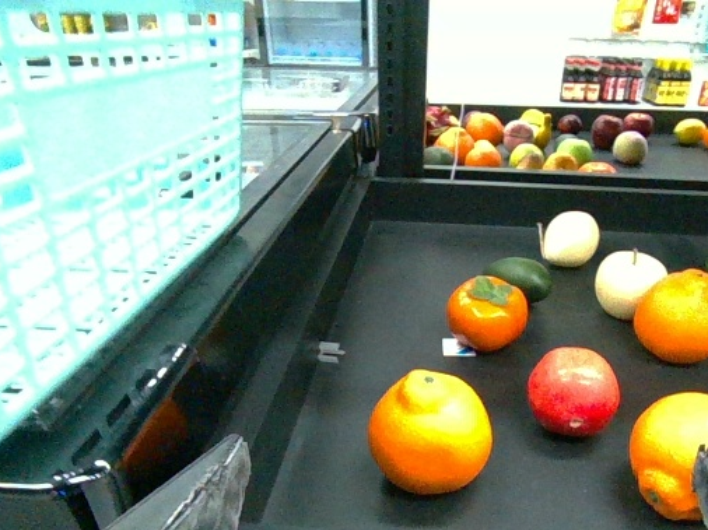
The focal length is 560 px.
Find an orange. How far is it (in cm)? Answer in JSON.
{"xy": [431, 431], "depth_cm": 40.1}
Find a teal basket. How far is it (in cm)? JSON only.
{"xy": [101, 182], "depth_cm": 27.4}
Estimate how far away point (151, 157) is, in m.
0.321
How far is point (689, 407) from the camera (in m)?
0.424
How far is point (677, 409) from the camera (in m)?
0.426
